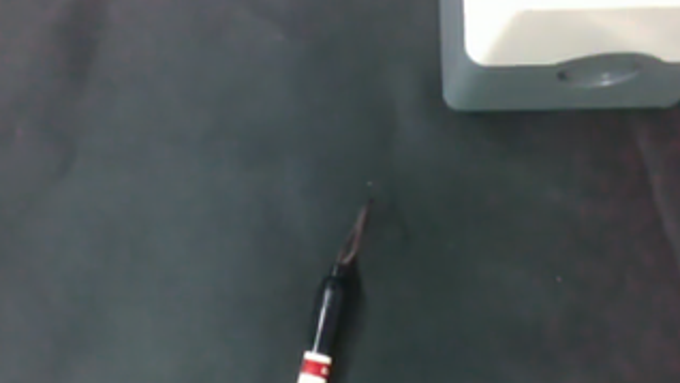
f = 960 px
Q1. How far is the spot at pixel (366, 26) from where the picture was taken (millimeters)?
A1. About 314 mm

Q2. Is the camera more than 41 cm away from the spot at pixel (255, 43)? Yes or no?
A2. No

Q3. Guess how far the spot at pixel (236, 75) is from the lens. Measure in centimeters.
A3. About 30.9 cm

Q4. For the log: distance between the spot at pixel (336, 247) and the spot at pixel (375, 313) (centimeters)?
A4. About 2.4 cm

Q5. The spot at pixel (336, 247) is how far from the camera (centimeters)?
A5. About 29.8 cm

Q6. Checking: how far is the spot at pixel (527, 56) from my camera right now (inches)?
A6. About 10.3 in

